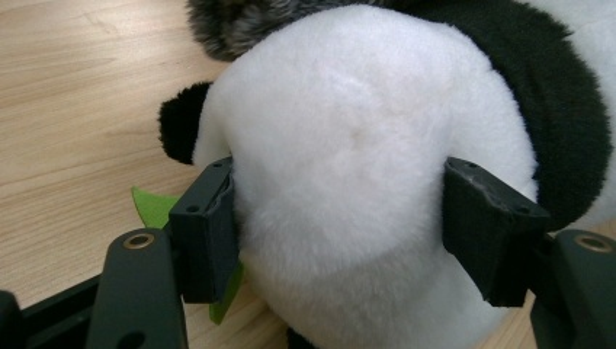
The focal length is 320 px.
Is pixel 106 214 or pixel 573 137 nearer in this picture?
pixel 573 137

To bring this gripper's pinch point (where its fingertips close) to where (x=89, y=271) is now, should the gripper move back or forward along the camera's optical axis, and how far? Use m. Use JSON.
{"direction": "forward", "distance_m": 0.024}

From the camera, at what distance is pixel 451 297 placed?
0.09 meters

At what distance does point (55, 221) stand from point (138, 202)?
0.113 ft

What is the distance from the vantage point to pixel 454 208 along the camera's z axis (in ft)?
0.28

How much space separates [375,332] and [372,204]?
3.5cm

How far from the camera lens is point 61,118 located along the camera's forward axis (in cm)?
17.0

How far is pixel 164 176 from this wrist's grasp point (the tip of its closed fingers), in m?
0.10

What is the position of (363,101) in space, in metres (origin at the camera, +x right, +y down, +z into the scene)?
(0.015, -0.020, 0.087)

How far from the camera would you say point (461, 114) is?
0.09m

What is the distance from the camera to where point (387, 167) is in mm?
85

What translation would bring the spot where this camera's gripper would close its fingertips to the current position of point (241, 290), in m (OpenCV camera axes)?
(-0.041, 0.052, 0.036)

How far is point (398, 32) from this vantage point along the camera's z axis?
9.5 centimetres

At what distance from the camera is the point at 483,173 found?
0.08 m

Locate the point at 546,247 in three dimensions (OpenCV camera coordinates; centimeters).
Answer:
(4.9, 1.5, 6.4)

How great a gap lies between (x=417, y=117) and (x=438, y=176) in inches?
0.70

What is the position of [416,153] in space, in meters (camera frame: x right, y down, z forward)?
(0.030, -0.006, 0.087)

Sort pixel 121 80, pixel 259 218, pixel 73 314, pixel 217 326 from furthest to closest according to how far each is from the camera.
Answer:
pixel 121 80 → pixel 217 326 → pixel 259 218 → pixel 73 314

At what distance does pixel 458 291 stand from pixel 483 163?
1.51 inches

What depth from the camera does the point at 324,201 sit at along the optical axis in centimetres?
8.4

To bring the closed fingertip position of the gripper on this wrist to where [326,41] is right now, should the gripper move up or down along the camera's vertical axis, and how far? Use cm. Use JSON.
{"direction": "up", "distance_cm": 4.2}

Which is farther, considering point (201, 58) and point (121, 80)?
point (201, 58)

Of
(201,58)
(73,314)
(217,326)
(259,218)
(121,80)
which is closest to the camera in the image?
(73,314)

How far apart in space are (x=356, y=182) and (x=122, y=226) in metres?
0.12

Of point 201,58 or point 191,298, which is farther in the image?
point 201,58

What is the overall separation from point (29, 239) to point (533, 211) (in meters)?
0.18

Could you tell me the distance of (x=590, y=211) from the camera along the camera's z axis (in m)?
0.11
